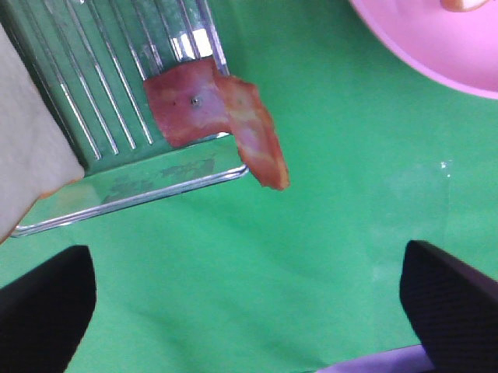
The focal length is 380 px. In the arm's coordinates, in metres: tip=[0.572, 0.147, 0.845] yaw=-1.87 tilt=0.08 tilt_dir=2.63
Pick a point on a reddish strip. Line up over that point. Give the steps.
Reddish strip: at (194, 105)
Going straight down, the gripper lands at: (248, 176)
Gap right in the image ≈ -0.030 m
Gap up in the image ≈ 0.020 m
Image right, in the arm's axes = (cos(yaw), sin(yaw)) = (cos(-1.87), sin(-1.87)) = (-0.295, -0.956)
Image up, in the arm's axes = (-sin(yaw), cos(yaw)) = (0.956, -0.295)
Move = gap right · image right + gap up · image up = -0.030 · (-0.295, -0.956) + 0.020 · (0.956, -0.295) = (0.028, 0.023) m
Target = tip + move = (0.572, 0.147) + (0.028, 0.023) = (0.600, 0.170) m
Distance to move = √(0.028² + 0.023²) = 0.036 m
Already lined up (within 0.02 m)? 0.036 ≥ 0.02, so no
